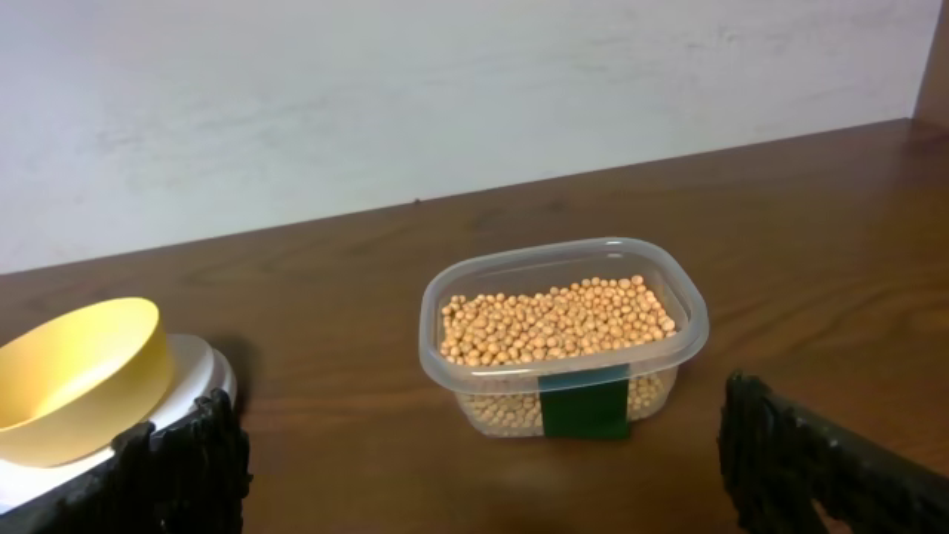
Counting only the direction the gripper points, the pale yellow bowl at pixel <86, 365> is ahead of the jaw tips by 205 millimetres.
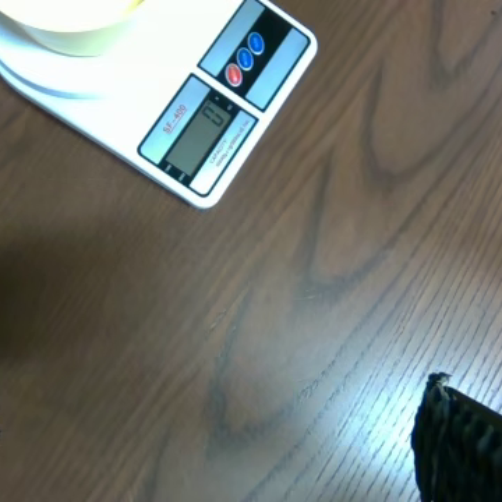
Counting only the direction the gripper points, the pale yellow bowl at pixel <78, 27> is ahead of the jaw tips by 196 millimetres.
